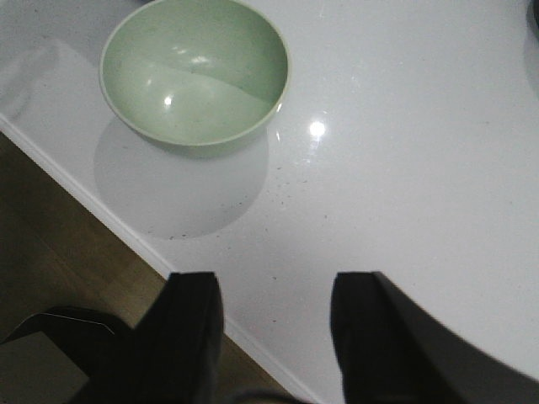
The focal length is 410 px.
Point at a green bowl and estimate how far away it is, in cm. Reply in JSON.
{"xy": [194, 71], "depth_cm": 34.5}
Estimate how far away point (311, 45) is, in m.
0.384
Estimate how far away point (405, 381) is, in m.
0.075
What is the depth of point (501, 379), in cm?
6.9
